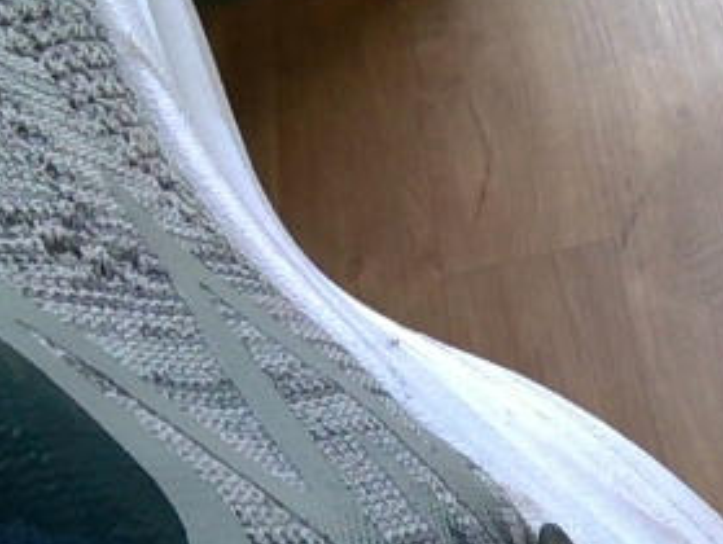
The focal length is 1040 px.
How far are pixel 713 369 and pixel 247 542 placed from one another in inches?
20.32

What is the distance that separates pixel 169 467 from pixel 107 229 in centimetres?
4.0

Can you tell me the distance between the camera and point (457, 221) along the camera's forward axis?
0.644 meters

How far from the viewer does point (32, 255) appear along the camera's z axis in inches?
3.65

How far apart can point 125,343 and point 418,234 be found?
0.563 meters

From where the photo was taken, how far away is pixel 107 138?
12.8 cm

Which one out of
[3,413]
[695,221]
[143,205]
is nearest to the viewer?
[3,413]

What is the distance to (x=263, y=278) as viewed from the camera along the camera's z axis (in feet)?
0.443

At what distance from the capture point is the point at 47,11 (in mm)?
146

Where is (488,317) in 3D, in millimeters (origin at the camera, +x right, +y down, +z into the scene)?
(75, 27, 602)

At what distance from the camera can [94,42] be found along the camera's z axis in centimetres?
14.9

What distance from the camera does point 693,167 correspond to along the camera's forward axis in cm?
60.3

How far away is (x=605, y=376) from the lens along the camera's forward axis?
56.2 cm

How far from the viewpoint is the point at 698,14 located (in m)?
0.656

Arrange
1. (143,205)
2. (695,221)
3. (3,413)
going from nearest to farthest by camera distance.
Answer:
1. (3,413)
2. (143,205)
3. (695,221)

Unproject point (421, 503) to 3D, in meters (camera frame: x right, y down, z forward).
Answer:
(0.005, 0.019, 0.084)

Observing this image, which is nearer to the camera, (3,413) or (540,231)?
(3,413)

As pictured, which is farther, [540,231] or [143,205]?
[540,231]

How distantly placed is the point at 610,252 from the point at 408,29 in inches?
9.42

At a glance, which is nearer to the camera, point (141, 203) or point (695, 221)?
point (141, 203)

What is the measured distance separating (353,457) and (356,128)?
62.9cm

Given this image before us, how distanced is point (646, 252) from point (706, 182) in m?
0.056

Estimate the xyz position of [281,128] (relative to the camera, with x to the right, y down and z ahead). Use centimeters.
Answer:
(-5.5, -9.9, 72.8)
